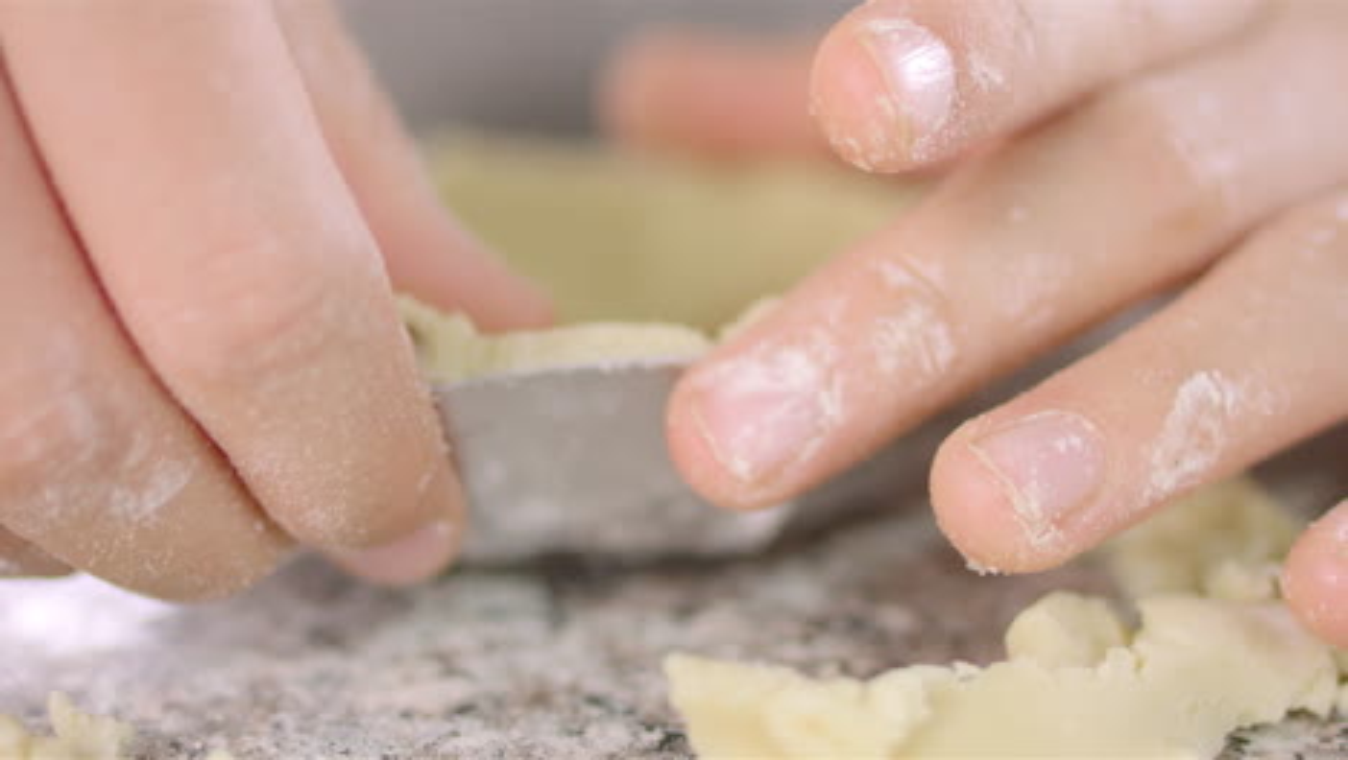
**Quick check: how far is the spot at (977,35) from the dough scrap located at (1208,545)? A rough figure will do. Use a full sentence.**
The dough scrap located at (1208,545) lies at a distance from the spot at (977,35) of about 65 mm.

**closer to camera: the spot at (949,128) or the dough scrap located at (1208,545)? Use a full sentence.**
Of the spot at (949,128) and the dough scrap located at (1208,545), the shallower in depth is the spot at (949,128).

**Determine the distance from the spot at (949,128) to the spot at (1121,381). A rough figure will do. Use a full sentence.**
Taking depth into account, the spot at (949,128) and the spot at (1121,381) are 30 mm apart.

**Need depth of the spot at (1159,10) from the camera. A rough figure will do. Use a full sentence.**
The range from the camera to the spot at (1159,10) is 245 mm.

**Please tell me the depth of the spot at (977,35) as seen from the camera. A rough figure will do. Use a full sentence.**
The distance between the camera and the spot at (977,35) comes out to 219 mm.

